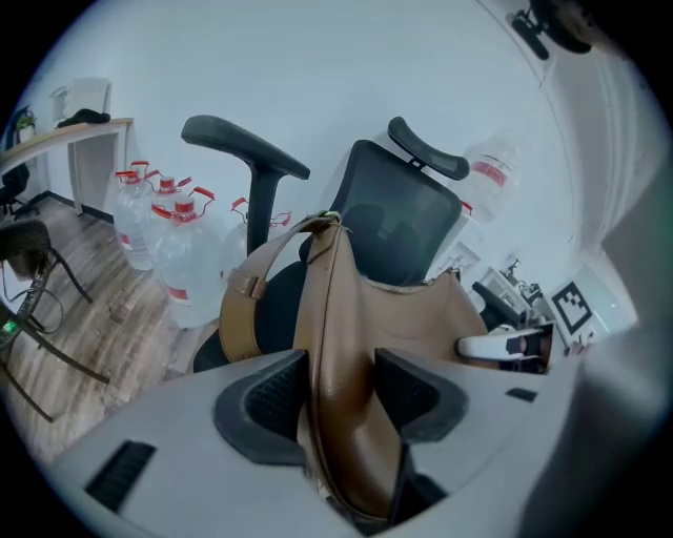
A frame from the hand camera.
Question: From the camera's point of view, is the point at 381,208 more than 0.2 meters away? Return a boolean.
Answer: true

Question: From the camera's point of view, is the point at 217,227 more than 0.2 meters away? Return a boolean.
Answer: true

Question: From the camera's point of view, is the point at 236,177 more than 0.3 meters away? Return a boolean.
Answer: true

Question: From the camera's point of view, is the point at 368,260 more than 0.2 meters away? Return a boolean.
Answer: true

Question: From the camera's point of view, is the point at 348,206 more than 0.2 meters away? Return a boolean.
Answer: true

